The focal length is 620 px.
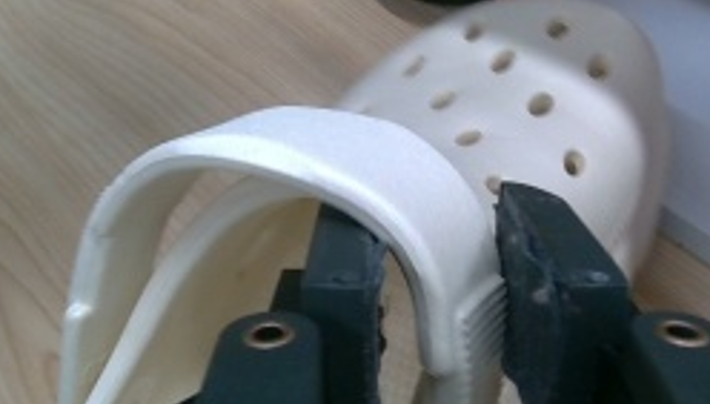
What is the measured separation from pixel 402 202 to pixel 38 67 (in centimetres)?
26.0

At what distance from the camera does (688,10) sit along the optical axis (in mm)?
257

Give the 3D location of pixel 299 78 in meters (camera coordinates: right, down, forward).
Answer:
(-0.024, -0.053, 0.271)

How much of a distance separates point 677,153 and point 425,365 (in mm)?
173

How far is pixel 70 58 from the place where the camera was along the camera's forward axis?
11.61 inches

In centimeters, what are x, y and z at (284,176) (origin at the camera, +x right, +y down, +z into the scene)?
(-1.0, -0.4, 9.5)

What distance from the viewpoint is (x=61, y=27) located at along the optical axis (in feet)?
1.01

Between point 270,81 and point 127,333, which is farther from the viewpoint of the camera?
point 270,81

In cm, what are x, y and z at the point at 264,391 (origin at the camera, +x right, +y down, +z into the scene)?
(-0.9, 1.9, 6.3)

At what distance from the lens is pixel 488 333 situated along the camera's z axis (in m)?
0.09

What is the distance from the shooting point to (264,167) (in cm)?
9.6

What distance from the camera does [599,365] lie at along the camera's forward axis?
75 mm

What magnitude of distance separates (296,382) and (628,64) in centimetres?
14.8

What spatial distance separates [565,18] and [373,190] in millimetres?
121

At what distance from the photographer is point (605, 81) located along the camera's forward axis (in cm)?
16.6

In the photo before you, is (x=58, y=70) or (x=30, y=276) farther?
(x=58, y=70)

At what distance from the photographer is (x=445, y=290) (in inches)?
3.50

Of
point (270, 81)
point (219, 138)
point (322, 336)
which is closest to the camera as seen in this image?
point (322, 336)

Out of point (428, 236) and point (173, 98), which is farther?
point (173, 98)

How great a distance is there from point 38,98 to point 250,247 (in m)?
0.19

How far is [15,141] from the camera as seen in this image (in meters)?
0.27

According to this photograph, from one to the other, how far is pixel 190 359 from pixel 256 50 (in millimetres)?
170

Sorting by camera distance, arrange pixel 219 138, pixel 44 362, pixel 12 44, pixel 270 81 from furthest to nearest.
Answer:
pixel 12 44 > pixel 270 81 > pixel 44 362 > pixel 219 138
